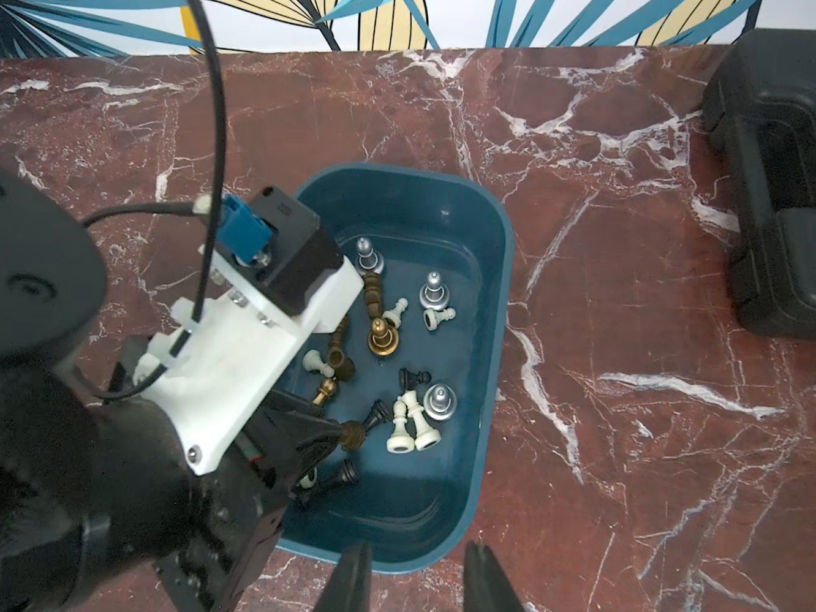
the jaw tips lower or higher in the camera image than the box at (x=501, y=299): lower
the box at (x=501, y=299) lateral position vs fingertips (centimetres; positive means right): 5.5
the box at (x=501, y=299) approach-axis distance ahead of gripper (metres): 0.187
